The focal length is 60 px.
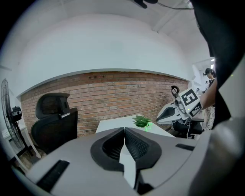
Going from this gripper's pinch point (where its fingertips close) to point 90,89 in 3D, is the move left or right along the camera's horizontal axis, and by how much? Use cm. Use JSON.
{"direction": "left", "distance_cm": 45.7}

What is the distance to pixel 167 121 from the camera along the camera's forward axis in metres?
0.19

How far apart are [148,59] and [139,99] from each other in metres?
0.70

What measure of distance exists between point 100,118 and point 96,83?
0.51 metres

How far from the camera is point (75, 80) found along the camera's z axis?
67.5 centimetres

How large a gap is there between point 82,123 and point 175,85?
1603mm

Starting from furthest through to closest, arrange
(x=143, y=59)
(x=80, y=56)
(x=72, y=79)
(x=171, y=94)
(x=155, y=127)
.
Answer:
(x=171, y=94), (x=143, y=59), (x=72, y=79), (x=80, y=56), (x=155, y=127)

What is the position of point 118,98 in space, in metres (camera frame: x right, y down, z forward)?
(-0.063, 0.011, 0.855)

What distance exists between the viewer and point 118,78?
33.16 inches

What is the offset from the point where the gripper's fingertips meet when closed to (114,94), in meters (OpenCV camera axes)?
(-0.136, -0.110, 0.724)

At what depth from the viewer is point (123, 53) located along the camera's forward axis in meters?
0.70

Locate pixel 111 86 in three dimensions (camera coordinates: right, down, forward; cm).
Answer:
(-16.1, -16.2, 82.2)

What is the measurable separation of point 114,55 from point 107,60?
0.12 metres

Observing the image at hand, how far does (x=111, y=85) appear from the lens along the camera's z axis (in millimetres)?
821

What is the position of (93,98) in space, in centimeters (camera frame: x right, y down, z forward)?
(-41.2, -0.1, 75.7)

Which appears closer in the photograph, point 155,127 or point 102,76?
point 155,127

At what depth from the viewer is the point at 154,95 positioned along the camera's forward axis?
1.04m

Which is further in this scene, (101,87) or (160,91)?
(160,91)

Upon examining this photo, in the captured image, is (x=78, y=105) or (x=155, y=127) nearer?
(x=155, y=127)

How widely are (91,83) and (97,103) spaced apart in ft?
0.97

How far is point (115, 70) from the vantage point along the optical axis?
75.3cm

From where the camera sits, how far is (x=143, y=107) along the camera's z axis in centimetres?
97.6

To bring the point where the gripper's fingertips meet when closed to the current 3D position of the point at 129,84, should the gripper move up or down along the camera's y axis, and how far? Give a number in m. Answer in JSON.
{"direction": "up", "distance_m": 0.266}

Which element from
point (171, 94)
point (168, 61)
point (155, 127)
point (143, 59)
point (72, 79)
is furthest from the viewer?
point (171, 94)

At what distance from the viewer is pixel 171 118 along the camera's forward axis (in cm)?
18.8

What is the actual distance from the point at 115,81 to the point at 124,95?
0.838 feet

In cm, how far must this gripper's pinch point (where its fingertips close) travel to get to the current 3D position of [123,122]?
64.2
